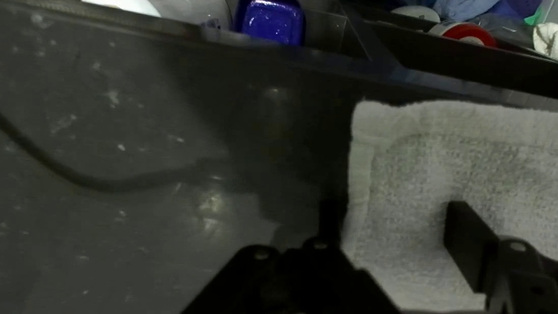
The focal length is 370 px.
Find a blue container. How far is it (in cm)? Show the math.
Pixel: (270, 19)
Opposite edges: (234, 22), (304, 22)
Size in pixels = 304 − 234 = 70 px
Physical size ≈ 7.5 cm
Distance = focal length × physical size / size in pixels = 370 × 7.5 / 70 = 39.6 cm
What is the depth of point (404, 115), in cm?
14.9
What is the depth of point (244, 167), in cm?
16.3
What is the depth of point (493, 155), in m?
0.16
